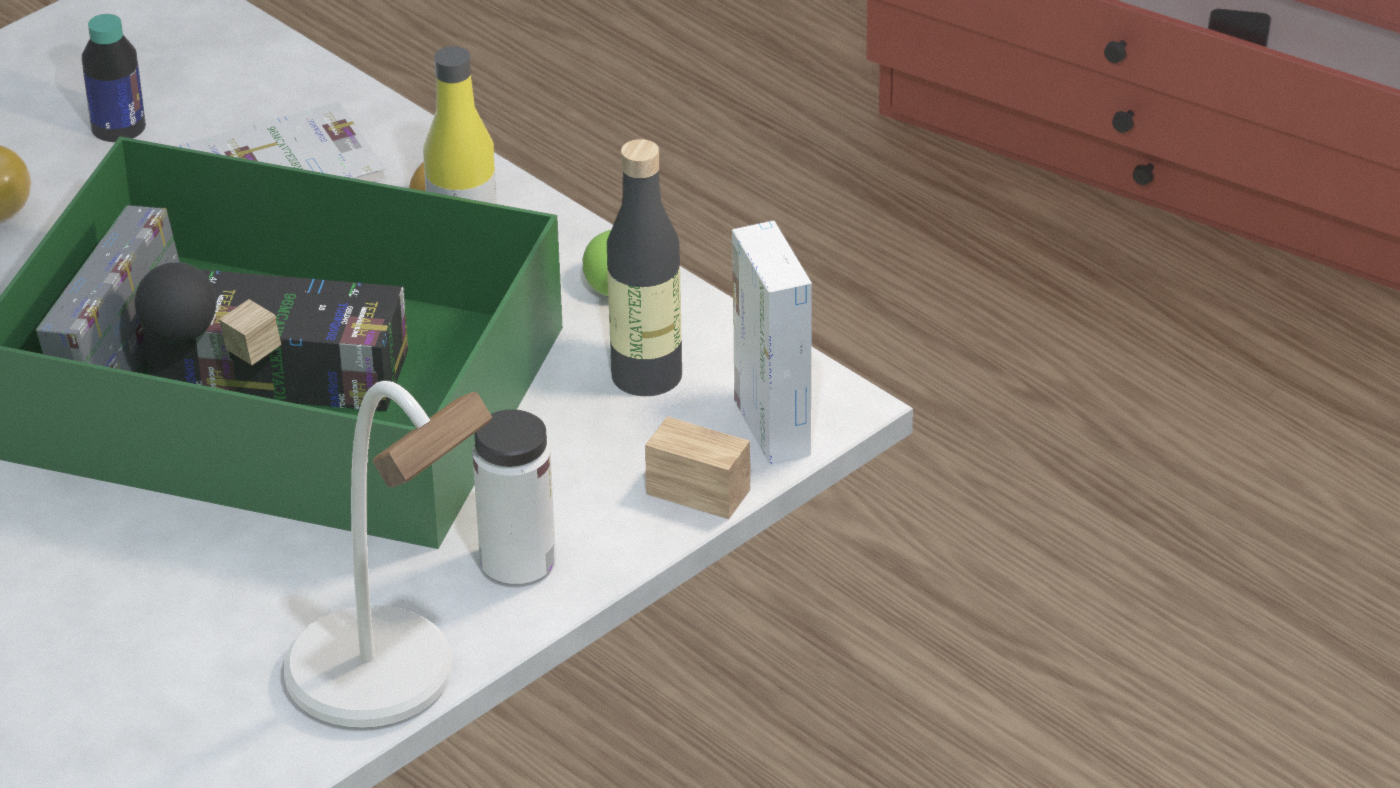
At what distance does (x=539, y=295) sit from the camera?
10.631ft

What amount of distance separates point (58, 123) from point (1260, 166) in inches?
68.44

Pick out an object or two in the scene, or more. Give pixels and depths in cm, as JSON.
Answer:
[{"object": "box", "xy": [314, 336], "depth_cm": 320.2}, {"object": "ball", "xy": [175, 302], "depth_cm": 315.4}]

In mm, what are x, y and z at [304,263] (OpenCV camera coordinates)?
(-343, -113, 3364)

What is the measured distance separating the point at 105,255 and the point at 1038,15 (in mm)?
1811

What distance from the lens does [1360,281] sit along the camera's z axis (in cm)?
486.4

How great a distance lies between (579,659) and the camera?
434.5cm

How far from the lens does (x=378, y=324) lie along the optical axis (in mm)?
3213

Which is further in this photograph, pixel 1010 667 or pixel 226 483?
pixel 1010 667

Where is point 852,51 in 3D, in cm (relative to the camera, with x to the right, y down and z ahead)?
(20.7, -46.6, 528.1)

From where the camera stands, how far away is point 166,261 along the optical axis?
10.814 ft

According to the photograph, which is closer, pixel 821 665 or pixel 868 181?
pixel 821 665

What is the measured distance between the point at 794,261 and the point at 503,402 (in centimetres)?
28.2

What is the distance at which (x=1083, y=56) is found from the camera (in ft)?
15.628

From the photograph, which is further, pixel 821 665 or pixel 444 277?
pixel 821 665

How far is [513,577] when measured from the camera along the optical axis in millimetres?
3055

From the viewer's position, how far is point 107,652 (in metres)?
3.013

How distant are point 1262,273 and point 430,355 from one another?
1.847 m
